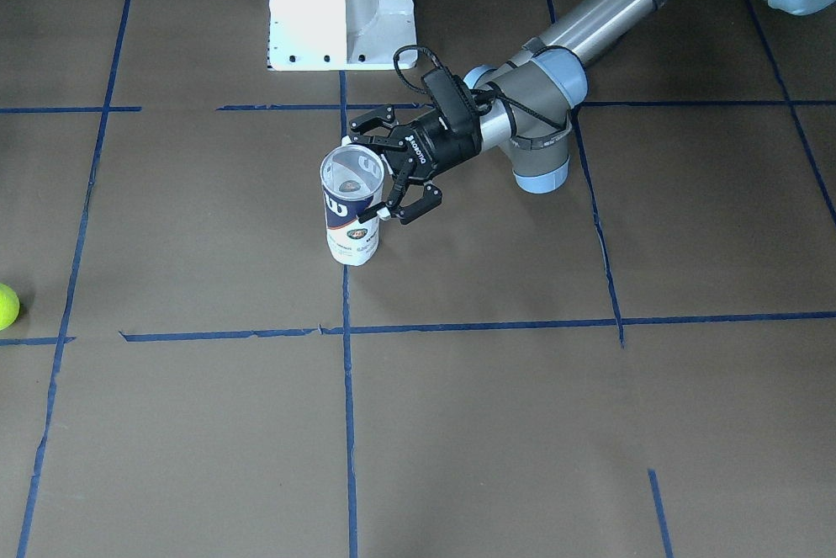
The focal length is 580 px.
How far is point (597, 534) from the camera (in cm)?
73.9
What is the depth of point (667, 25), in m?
1.118
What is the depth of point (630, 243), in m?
0.916
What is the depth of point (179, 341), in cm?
81.8
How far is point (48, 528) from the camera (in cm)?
71.8
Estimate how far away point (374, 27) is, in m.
1.050
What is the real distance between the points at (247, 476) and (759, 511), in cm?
66.8
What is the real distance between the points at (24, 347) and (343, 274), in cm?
45.4
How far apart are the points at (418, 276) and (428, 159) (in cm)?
22.5
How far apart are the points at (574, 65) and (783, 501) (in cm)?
62.8
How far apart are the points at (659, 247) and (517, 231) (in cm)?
22.5
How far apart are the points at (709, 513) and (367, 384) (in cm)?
47.6
